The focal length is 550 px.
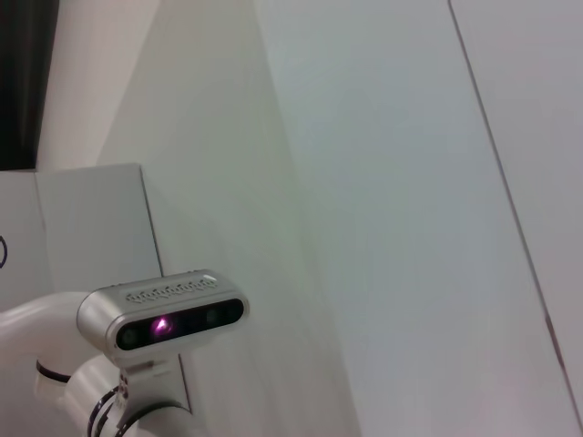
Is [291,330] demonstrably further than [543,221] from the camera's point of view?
Yes

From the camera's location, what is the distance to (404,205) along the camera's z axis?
0.714m

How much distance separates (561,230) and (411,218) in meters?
0.202

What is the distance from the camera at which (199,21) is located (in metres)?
1.512

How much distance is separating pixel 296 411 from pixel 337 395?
8.20 inches

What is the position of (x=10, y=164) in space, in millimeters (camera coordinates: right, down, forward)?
(-2427, -472, 4709)

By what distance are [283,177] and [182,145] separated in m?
0.656

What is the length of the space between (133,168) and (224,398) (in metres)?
1.023

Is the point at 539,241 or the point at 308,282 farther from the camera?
the point at 308,282

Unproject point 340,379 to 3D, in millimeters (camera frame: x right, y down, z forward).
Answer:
(84, 316, 1096)

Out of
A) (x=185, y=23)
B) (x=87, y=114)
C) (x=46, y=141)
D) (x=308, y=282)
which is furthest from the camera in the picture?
(x=46, y=141)

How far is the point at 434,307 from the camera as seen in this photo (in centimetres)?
68.3

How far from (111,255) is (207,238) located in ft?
1.997

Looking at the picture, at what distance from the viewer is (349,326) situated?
85.3 cm

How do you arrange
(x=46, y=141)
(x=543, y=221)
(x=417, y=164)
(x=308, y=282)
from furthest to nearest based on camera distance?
1. (x=46, y=141)
2. (x=308, y=282)
3. (x=417, y=164)
4. (x=543, y=221)

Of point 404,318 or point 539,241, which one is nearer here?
point 539,241

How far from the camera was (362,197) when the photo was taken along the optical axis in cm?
79.1

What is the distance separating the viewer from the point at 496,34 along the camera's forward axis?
0.574 m

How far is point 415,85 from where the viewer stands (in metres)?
0.677

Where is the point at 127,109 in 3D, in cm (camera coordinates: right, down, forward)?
(-68.5, -44.7, 224.2)

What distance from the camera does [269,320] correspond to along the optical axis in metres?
1.350

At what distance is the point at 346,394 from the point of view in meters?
1.083

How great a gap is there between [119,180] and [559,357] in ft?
6.324
